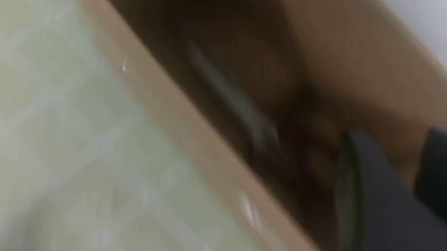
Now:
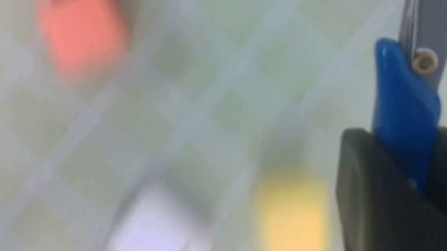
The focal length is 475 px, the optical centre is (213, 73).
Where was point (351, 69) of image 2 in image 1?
out of view
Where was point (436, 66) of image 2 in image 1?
moved
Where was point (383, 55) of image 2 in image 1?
moved
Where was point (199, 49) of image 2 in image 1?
out of view
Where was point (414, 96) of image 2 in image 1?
moved
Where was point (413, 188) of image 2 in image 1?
on the gripper
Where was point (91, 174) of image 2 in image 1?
out of view
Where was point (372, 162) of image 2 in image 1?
on the gripper
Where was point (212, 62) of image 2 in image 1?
out of view
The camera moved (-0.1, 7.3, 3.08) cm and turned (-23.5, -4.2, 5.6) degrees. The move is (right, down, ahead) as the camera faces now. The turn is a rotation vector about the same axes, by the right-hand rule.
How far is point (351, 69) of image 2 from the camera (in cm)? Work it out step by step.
Same point in image 1: out of view, so can't triangulate
Depth by eye ~ 29.9 cm
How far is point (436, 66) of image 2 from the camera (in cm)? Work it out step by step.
Same point in image 1: it moved, so can't triangulate
Depth by eye ~ 11.1 cm
